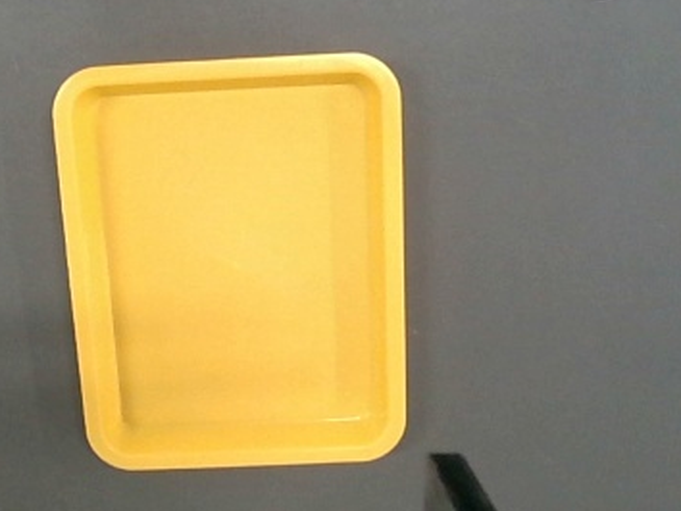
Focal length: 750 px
the yellow tray at 233,258 z-depth (centimeters)	61.2
shallower of the spot at 649,496 and the spot at 18,89	spot at 18,89
the spot at 529,100 range from camera (centimeters)	60.8
camera depth of the spot at 585,118 (centimeters)	61.5
the spot at 154,296 depth estimate (centimeters)	61.3
d(the spot at 18,89, the yellow tray at 233,258) (centimeters)	22.2
the spot at 241,202 z-depth (centimeters)	60.2
